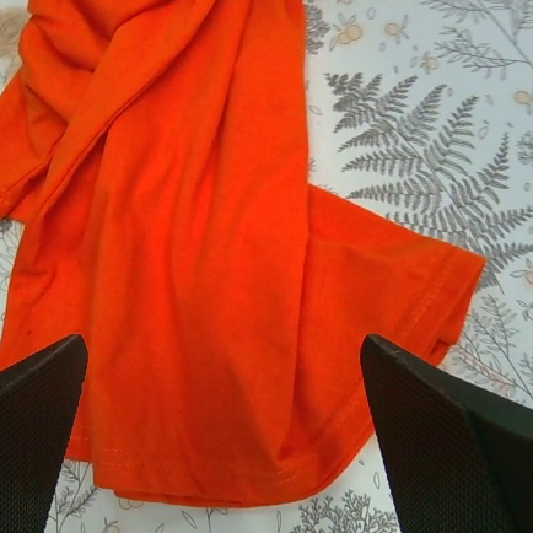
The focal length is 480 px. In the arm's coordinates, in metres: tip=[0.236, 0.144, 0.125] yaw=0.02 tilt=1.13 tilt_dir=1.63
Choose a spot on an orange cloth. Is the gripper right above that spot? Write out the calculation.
Orange cloth: at (224, 287)
Going straight down, the gripper lands at: (237, 372)
Offset right in the image ≈ -0.006 m
Offset up in the image ≈ 0.042 m
Image right, in the arm's axes = (cos(yaw), sin(yaw)) = (cos(0.02), sin(0.02)) = (1.000, 0.020)
Image up, in the arm's axes = (-sin(yaw), cos(yaw)) = (-0.020, 1.000)
Move = offset right × image right + offset up × image up = -0.006 × (1.000, 0.020) + 0.042 × (-0.020, 1.000) = (-0.007, 0.042) m
Target = tip + move = (0.236, 0.144) + (-0.007, 0.042) = (0.229, 0.186) m
Distance to move = √((-0.007)² + 0.042²) = 0.043 m
Lined up (within 0.02 m)? 0.043 ≥ 0.02, so no
